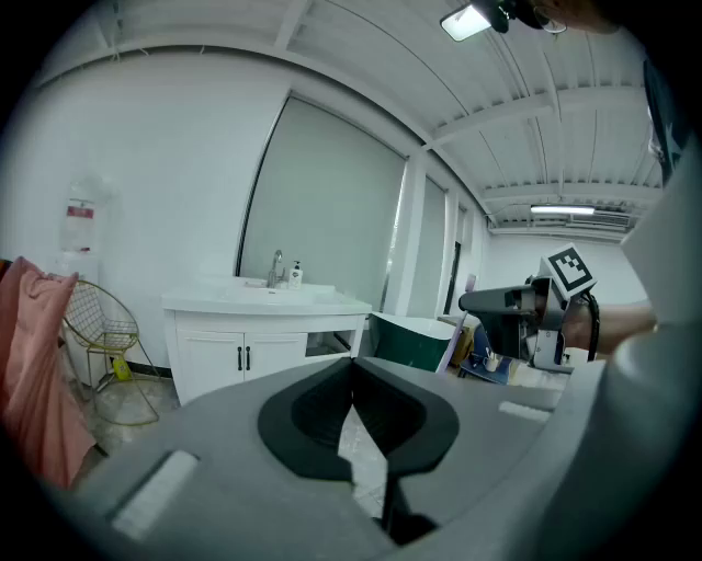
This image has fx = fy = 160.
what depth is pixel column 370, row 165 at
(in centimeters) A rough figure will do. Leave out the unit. 157
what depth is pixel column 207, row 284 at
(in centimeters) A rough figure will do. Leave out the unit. 80
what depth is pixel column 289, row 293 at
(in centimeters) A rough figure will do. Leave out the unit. 106
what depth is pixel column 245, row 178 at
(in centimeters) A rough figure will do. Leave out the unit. 87
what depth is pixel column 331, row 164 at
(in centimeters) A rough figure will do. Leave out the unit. 134
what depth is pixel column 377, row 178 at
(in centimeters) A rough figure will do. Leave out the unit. 164
